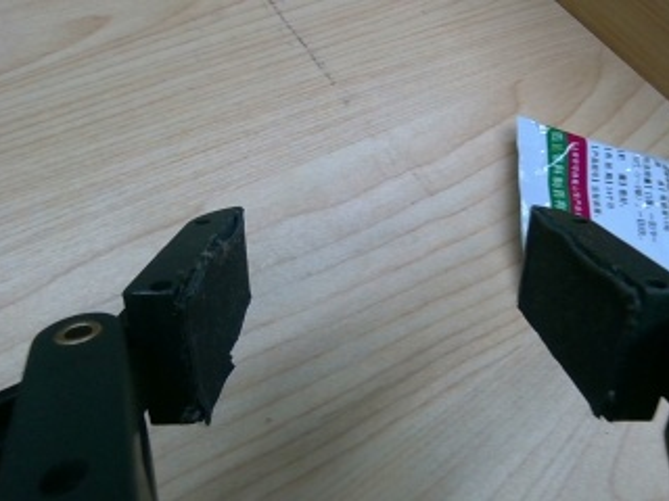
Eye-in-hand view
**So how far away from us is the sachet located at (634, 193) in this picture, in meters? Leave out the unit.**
0.146

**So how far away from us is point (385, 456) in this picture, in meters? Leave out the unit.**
0.115

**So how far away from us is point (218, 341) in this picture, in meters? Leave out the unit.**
0.081

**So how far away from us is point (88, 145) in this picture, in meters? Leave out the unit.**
0.148

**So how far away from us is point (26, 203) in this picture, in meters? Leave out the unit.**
0.136

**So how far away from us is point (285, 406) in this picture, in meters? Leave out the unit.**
0.118

